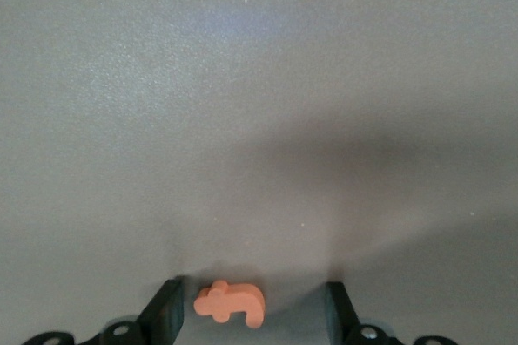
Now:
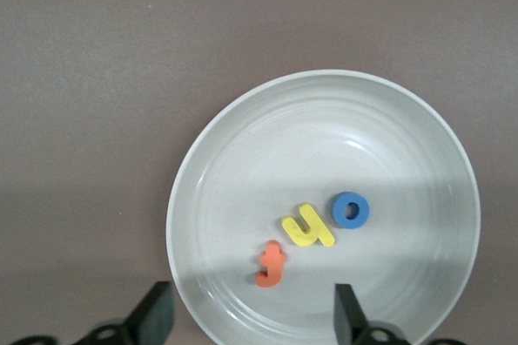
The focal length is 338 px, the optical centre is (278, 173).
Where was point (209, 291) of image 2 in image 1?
out of view
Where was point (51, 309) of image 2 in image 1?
[481, 66]
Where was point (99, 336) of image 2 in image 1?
on the gripper
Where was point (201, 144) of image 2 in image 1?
out of view
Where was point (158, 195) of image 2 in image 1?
out of view
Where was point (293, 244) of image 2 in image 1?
out of view
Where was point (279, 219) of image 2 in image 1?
out of view
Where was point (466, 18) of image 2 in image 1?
out of view
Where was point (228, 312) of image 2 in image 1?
out of view
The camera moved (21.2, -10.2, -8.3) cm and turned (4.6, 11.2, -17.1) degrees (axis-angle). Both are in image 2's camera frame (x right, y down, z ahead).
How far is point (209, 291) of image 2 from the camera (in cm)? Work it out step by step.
Match in image 1: out of view, so can't triangulate
Estimated depth ≈ 22.2 cm
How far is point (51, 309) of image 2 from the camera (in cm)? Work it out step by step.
Match in image 1: (481, 66)
Lens distortion: small
With the camera's turn undone = (481, 66) rotated by (-4.6, -11.2, 17.1) degrees = (414, 151)
Shift in x = 414 − 51 = 363 px
Pixels from centre = 414 − 278 = 136 px
Depth = (focal length × move right − pixels from centre × move ahead) ÷ shift = (338 × 21.2 − 136 × (-8.3)) ÷ 363 = (7165.6 − (-1128.8)) ÷ 363 = 8294.4 ÷ 363 = 22.8 cm
